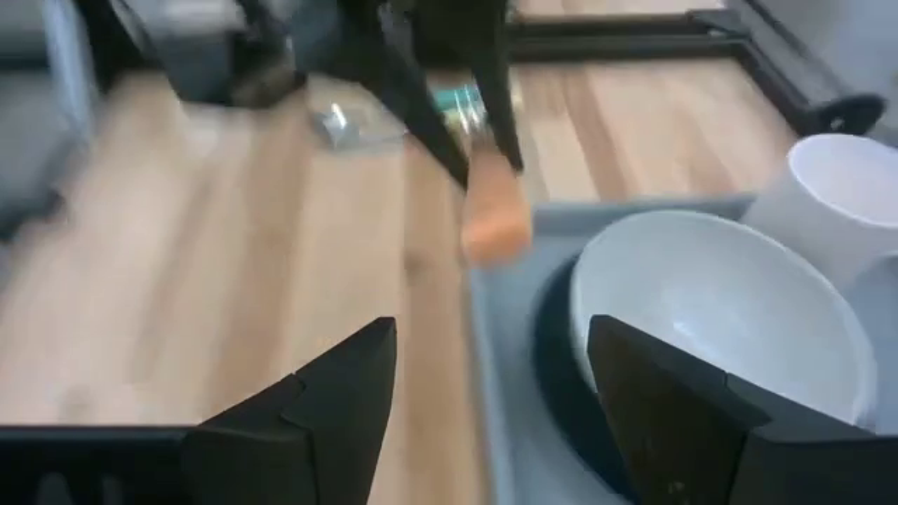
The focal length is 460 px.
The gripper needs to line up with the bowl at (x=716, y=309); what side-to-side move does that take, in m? Right: 0.17 metres.
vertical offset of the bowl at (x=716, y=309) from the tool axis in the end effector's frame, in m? Down: 0.08 metres.
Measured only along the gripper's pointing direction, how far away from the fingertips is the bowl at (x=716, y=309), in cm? Approx. 18 centimetres.
